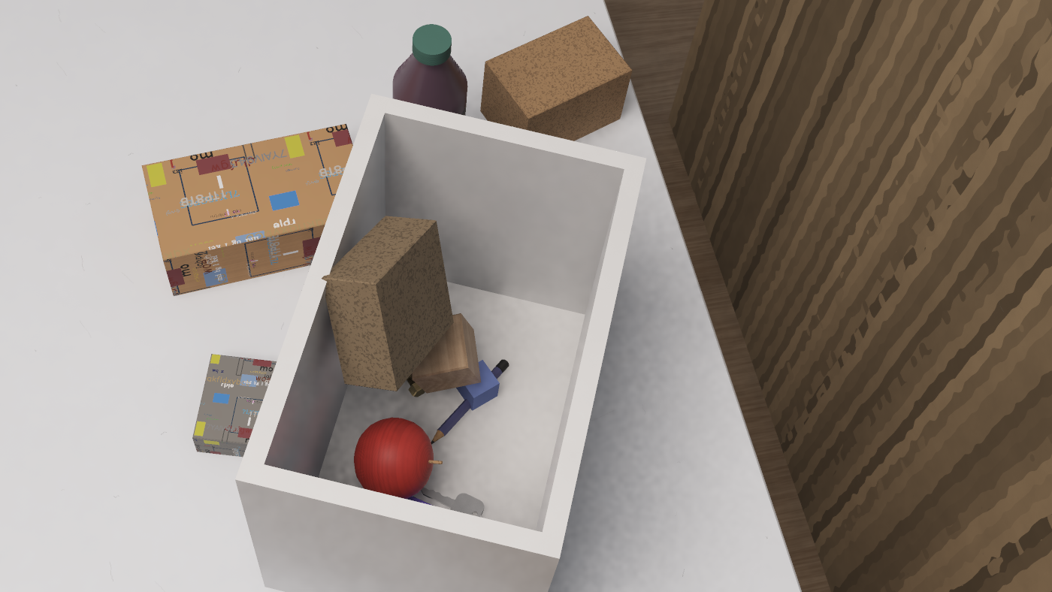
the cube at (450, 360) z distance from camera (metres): 1.023
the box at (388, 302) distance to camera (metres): 0.880
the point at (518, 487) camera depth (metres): 1.051
